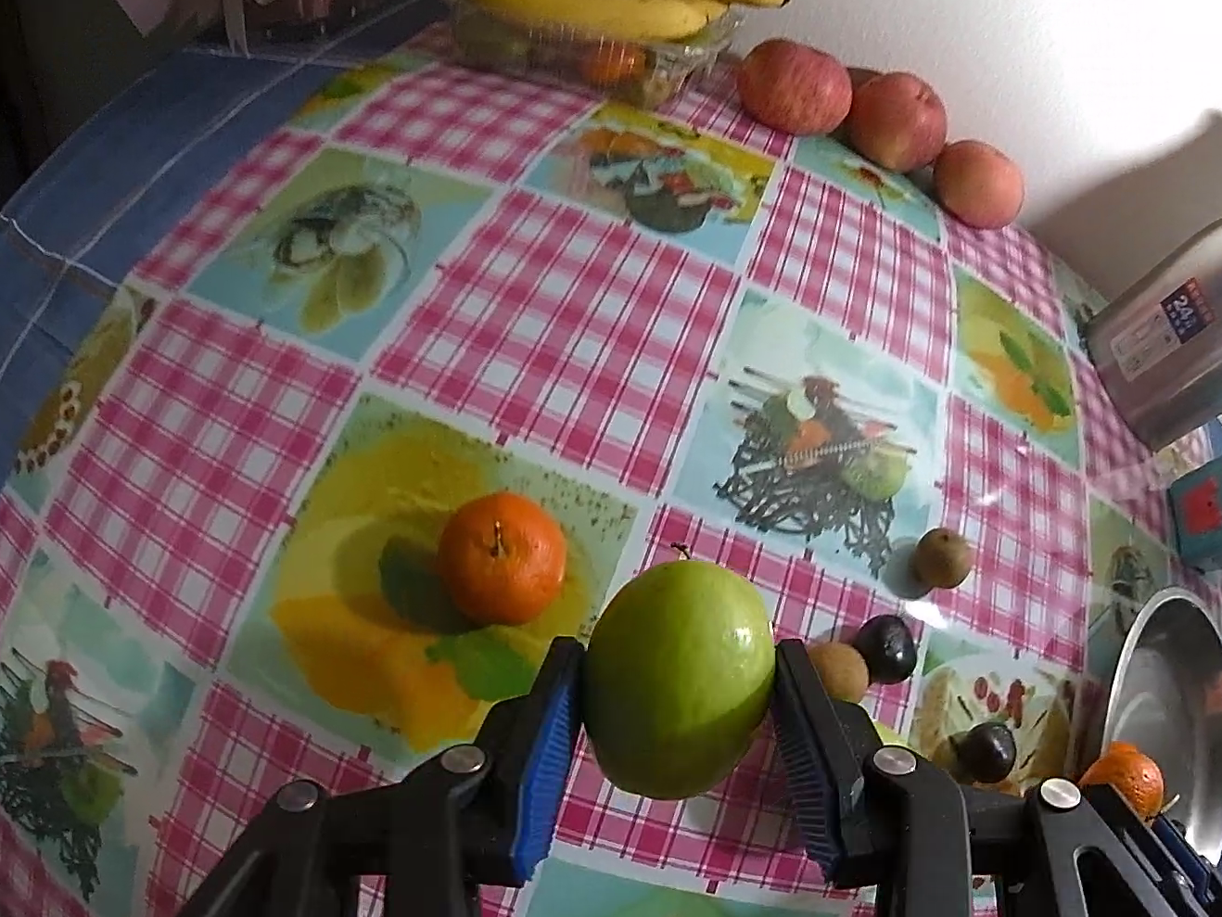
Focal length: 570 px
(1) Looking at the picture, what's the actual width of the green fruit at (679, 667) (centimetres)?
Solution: ~3.5 cm
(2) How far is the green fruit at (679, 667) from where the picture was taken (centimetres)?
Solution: ~9.6 cm
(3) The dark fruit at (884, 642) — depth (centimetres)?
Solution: ~18.4 cm
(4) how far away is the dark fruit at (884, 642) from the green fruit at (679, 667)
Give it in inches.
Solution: ~4.6 in
